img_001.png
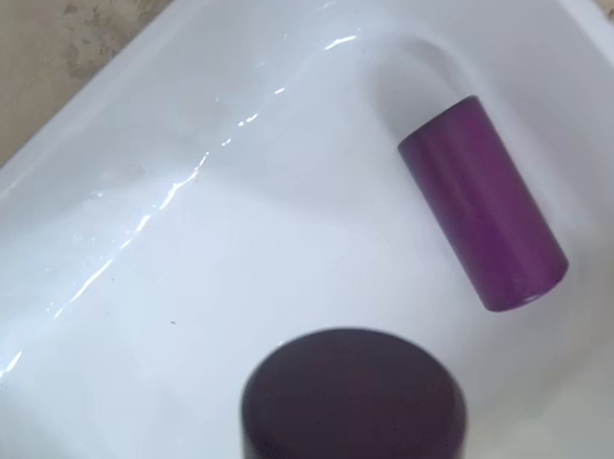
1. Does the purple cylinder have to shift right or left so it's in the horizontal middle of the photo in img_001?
Left.
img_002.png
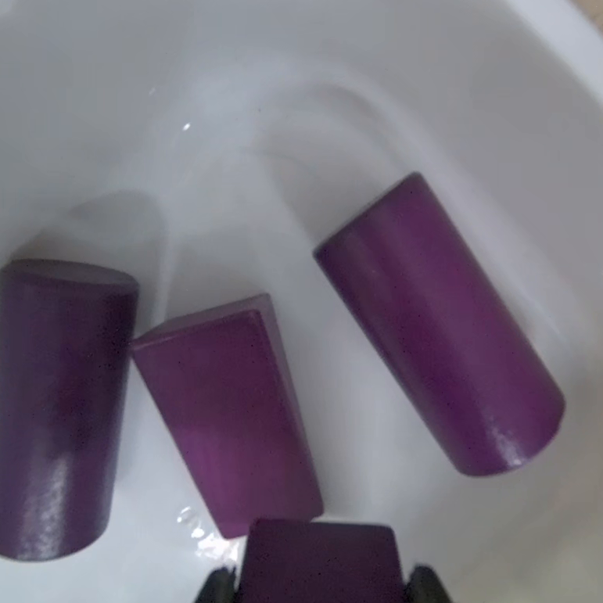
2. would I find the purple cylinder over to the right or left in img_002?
Right.
